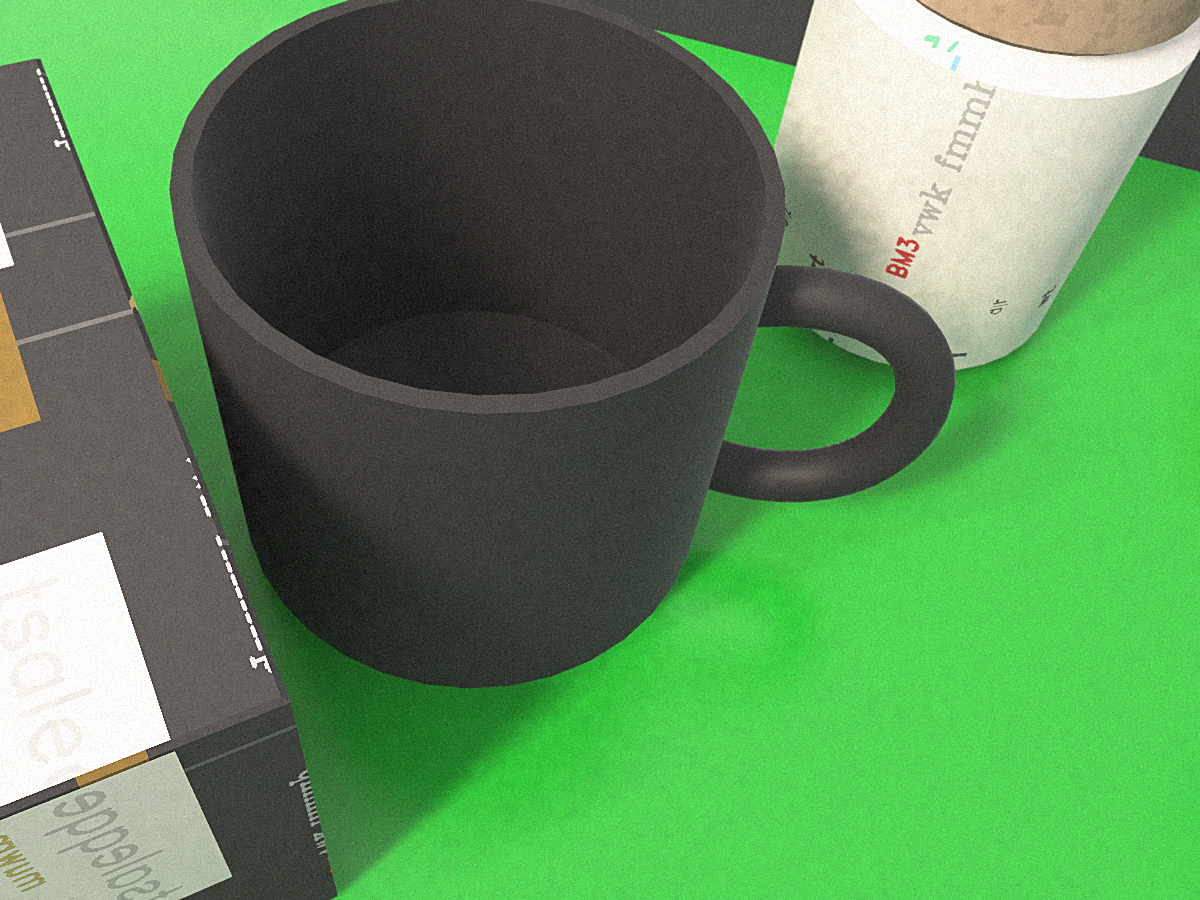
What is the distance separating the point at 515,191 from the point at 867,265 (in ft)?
0.243

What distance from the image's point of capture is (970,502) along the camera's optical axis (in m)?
0.268

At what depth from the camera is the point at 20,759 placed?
0.138m

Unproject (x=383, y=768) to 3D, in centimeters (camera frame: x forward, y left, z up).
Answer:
(22.3, 3.8, -5.6)

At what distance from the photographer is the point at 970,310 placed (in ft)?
0.869

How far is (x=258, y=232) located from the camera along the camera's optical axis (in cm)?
22.2

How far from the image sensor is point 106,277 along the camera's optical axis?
0.178 metres

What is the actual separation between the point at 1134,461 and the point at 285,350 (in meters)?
0.196

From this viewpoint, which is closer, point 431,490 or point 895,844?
point 431,490

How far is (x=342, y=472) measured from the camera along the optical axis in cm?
18.2

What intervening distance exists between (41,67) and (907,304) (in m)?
0.143

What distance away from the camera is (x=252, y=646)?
148mm

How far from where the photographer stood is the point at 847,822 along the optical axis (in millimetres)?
225

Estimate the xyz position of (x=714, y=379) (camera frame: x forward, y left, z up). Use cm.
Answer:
(18.4, -1.7, 1.0)

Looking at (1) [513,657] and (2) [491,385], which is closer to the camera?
(1) [513,657]

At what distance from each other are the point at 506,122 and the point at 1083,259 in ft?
0.522

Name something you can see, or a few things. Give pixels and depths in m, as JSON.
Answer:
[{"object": "mug", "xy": [501, 275], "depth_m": 0.271}]

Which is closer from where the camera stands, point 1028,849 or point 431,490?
point 431,490
